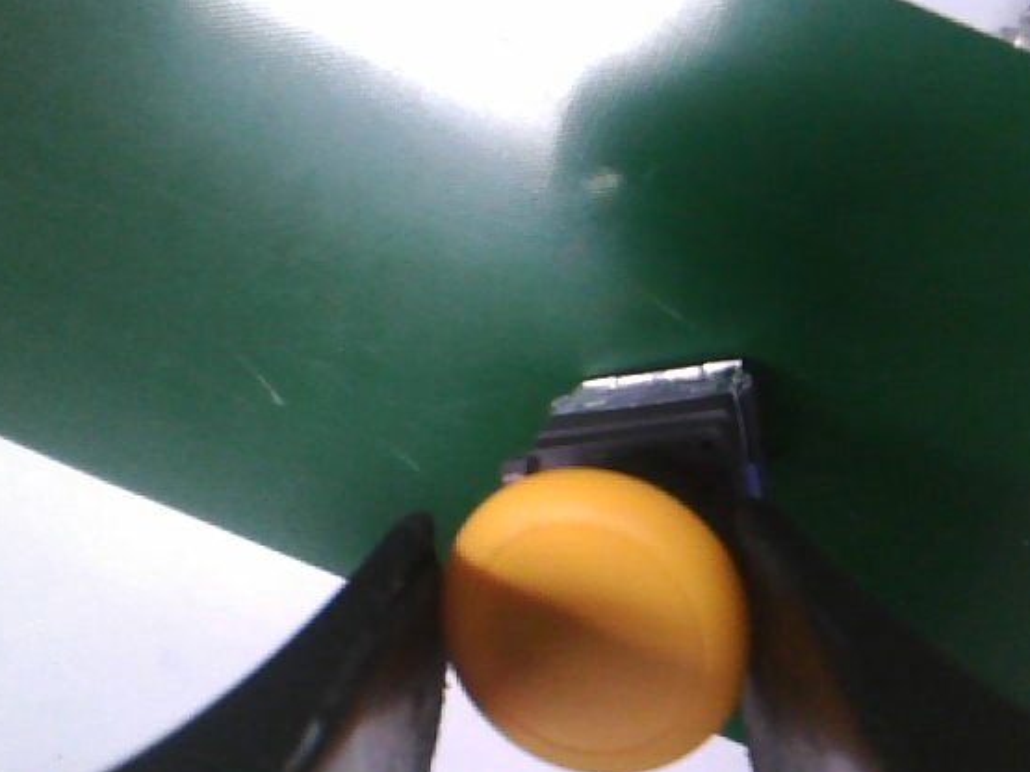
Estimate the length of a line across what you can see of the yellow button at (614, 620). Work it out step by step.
True size ≈ 3.3 cm
Endpoints: (444, 620), (746, 620)
Apparent size = 746 - 444 = 302 px
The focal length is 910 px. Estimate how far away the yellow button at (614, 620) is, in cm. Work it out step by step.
Depth = focal length · true size / apparent size = 910 · 3.3 / 302 = 9.9 cm
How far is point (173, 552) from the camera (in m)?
0.279
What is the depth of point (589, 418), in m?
0.129
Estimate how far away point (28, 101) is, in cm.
18.2
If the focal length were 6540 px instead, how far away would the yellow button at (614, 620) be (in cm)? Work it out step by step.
Depth = focal length · true size / apparent size = 6540 · 3.3 / 302 = 71.5 cm
